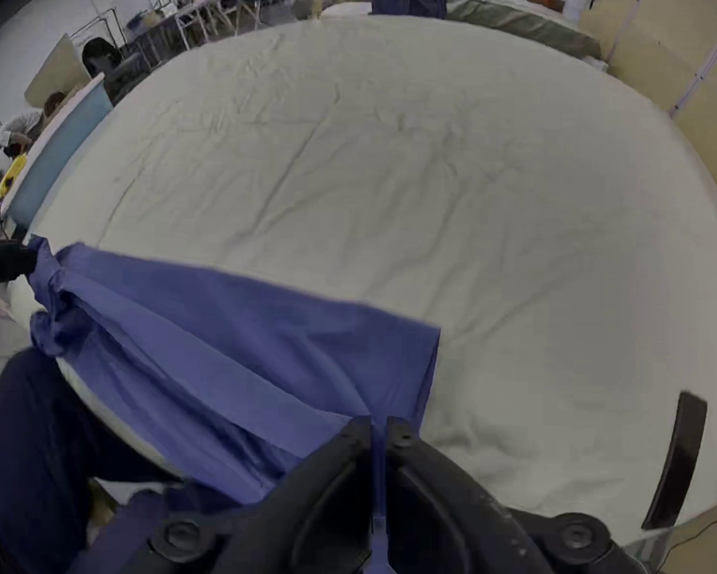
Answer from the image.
Roughly how far is the spot at pixel [493, 460] from the spot at pixel [447, 326] in the actual scene? [cm] Round it.
Answer: roughly 11 cm
Give me the range from the camera to the spot at pixel [168, 221]. [cm] Round it.
Answer: The spot at pixel [168, 221] sits about 29 cm away.
At what distance from the camera does the spot at pixel [199, 104] appear? [cm] Round it.
Answer: 42 cm.
Tell me how far into the scene the spot at pixel [447, 326] sits, measured from the camera. [cm] Round it.
Answer: The depth is 20 cm.
what is distance of the spot at pixel [493, 460] to the camera
[cm] Round it.
Answer: It's 16 cm away.
I want to know how far the spot at pixel [388, 95] is from the camera. [cm] Round it.
Answer: I'd estimate 35 cm.
The spot at pixel [388, 95] to the spot at pixel [168, 221], how far? [cm] Round it.
Answer: 34 cm
